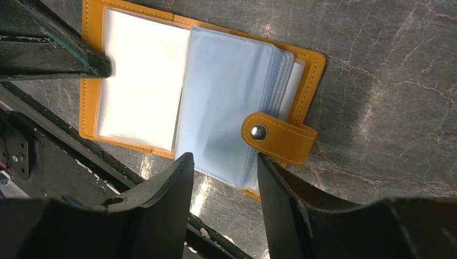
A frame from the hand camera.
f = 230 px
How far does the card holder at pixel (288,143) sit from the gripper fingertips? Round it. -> 4 centimetres
